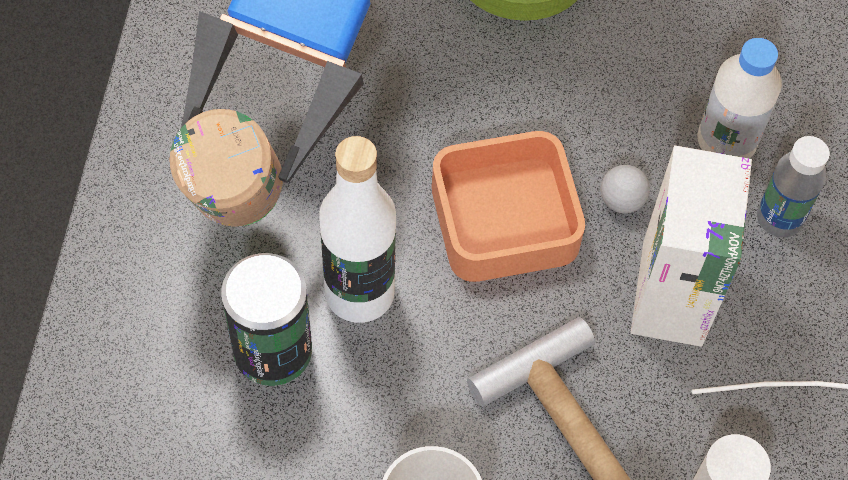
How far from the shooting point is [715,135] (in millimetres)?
1394

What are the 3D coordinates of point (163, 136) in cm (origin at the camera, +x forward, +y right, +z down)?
(142.2, -23.5, -9.4)

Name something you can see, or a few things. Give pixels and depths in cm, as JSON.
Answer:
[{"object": "hammer", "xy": [552, 393], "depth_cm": 128.9}, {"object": "bottle", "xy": [794, 188], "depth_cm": 131.9}]

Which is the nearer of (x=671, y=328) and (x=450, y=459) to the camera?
(x=450, y=459)

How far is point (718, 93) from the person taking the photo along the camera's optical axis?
135.3 centimetres

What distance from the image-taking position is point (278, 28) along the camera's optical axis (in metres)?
1.260

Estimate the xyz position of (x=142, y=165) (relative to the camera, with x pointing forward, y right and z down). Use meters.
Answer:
(1.407, -0.252, -0.067)

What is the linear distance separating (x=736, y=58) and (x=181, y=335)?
526 millimetres

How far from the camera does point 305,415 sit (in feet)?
4.268

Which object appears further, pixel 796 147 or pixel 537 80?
pixel 537 80

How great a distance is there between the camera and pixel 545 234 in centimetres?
138.2

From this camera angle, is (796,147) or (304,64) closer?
(796,147)

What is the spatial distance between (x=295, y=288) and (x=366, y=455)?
0.533 ft

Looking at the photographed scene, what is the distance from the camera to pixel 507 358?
1.305 m

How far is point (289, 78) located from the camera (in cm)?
145.4

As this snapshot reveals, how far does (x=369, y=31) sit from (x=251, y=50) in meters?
0.112

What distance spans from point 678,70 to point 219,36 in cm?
45.1

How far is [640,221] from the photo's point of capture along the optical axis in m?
1.393
